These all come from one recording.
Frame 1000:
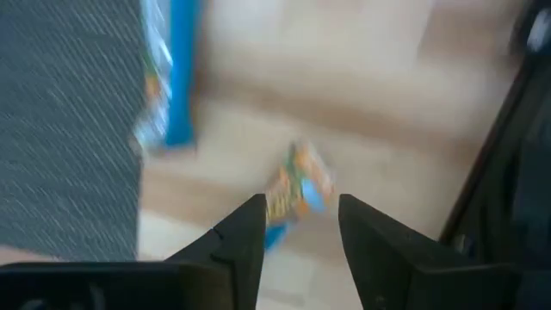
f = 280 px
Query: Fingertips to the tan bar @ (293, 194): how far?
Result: ~7.1 centimeters
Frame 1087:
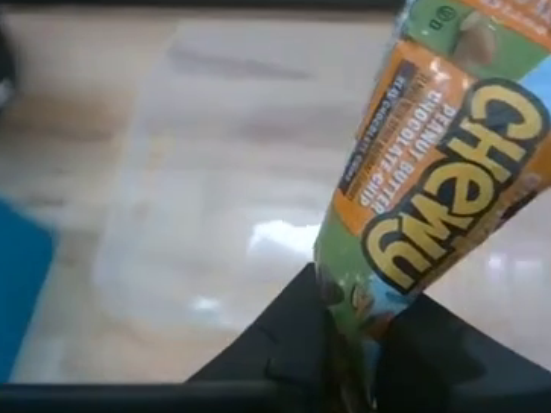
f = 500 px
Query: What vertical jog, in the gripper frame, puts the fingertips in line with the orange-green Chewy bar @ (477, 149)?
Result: Up: 3.8 centimeters
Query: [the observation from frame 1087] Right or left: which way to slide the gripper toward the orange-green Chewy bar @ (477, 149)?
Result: Right
